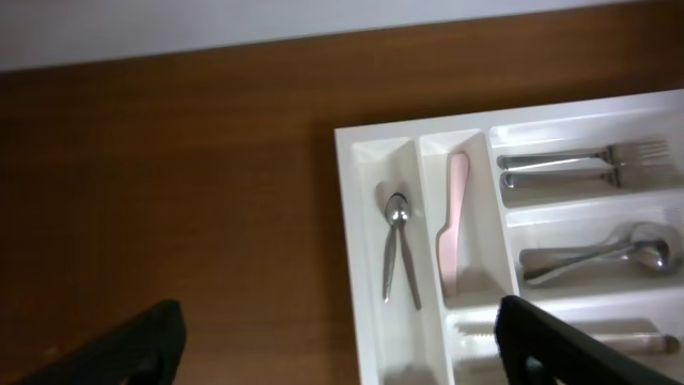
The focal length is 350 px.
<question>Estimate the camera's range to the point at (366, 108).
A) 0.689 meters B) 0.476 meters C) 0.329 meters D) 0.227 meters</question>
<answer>B</answer>
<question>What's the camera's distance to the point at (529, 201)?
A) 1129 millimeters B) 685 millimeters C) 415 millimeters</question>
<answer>C</answer>
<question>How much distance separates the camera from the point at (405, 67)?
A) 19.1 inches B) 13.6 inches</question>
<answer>A</answer>
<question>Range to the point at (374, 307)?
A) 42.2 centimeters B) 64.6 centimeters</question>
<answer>A</answer>
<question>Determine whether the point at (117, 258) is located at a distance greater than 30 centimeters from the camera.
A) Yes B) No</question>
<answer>A</answer>
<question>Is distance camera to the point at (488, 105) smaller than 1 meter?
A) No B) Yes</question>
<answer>B</answer>
